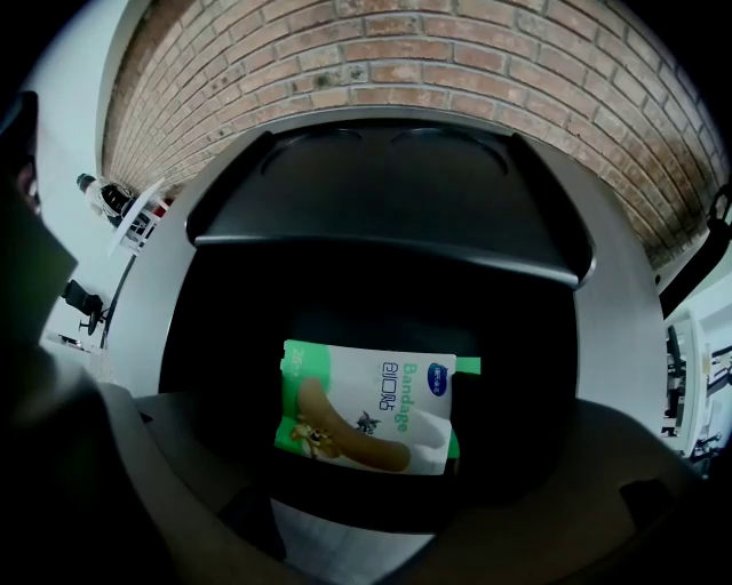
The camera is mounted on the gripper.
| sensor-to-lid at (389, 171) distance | 8.0 cm |
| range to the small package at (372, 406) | 8.2 cm |
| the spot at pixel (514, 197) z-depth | 6.8 cm |
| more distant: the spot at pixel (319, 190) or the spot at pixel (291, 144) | the spot at pixel (291, 144) |
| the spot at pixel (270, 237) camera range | 7.1 cm |
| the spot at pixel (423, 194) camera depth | 7.1 cm |
